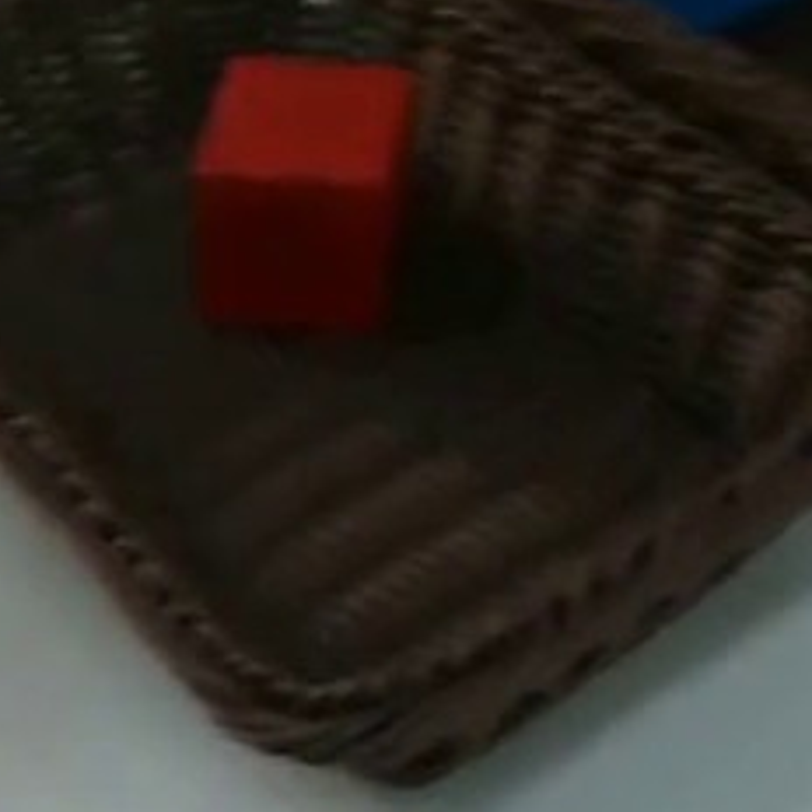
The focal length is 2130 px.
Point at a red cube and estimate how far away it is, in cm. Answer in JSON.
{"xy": [306, 194], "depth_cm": 53.6}
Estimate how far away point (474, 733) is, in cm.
46.1
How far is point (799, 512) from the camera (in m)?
0.465
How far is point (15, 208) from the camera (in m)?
0.612
